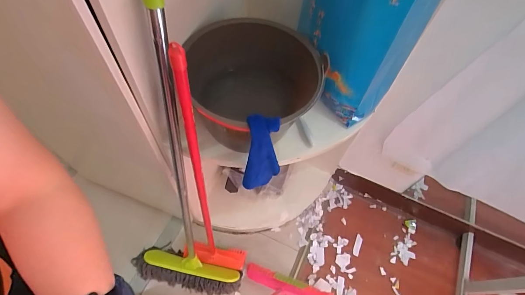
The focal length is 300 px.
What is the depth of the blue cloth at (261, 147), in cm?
57.6
